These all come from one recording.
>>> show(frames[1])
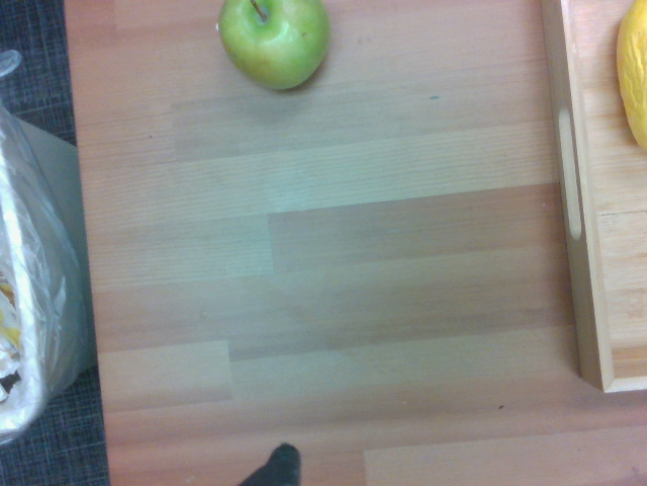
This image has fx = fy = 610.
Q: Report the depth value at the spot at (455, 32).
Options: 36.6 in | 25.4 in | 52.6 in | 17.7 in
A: 17.7 in
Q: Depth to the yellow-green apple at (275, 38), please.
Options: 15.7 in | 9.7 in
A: 15.7 in
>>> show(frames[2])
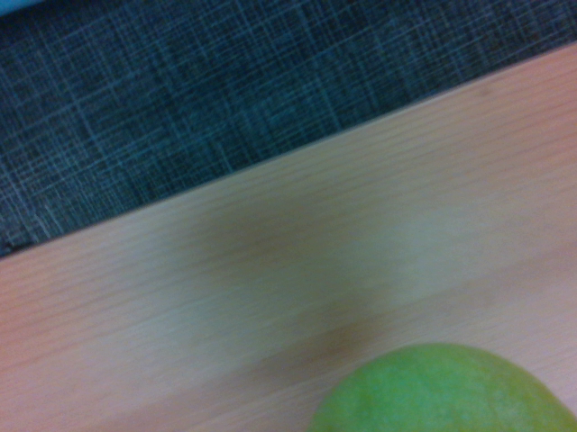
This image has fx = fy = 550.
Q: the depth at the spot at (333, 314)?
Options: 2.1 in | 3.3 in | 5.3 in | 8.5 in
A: 8.5 in
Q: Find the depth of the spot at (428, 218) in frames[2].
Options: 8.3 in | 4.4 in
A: 8.3 in
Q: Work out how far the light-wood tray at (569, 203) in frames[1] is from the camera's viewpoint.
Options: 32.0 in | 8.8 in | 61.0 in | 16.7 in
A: 16.7 in
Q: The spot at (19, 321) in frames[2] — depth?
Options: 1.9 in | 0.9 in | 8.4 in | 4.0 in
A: 8.4 in
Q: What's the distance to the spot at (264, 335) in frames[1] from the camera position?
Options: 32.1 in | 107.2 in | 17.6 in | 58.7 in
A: 17.6 in
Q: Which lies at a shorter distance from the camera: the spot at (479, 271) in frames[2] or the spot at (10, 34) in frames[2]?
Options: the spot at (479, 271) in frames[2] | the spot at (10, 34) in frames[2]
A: the spot at (479, 271) in frames[2]
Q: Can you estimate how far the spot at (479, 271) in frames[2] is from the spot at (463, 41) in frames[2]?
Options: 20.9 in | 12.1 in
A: 20.9 in
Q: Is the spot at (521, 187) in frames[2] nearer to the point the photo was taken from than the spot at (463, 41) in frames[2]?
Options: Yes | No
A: Yes
